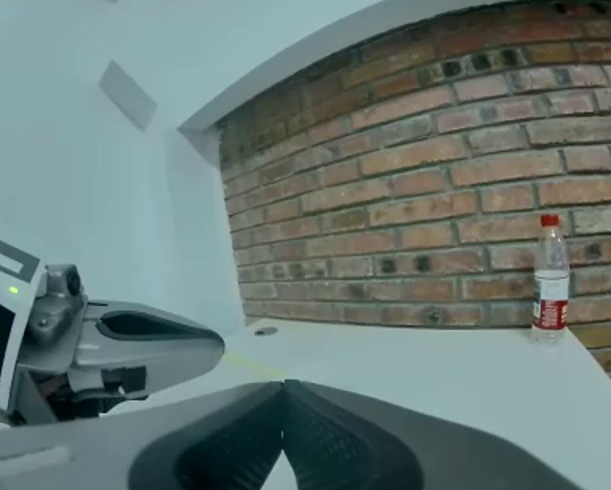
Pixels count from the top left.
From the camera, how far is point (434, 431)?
5.8cm

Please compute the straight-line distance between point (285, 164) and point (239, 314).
51.1cm

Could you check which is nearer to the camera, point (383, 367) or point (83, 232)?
point (383, 367)

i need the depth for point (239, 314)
78.6cm

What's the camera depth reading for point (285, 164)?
66.4cm

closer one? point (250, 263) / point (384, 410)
point (384, 410)

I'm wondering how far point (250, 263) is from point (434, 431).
73.8cm

